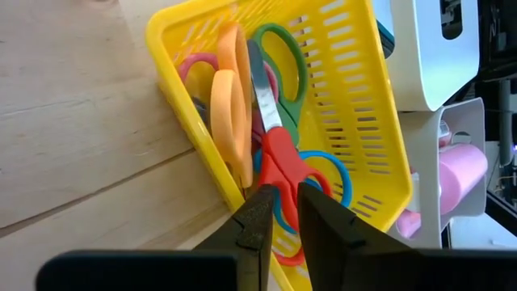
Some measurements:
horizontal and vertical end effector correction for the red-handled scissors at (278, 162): 0.2 centimeters to the left / 0.5 centimeters up
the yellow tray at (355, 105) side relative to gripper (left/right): right
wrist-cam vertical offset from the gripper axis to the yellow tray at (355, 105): 2.2 centimeters up
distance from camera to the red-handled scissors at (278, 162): 12.9 centimeters
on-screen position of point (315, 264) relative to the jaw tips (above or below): below
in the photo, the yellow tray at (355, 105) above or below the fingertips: above
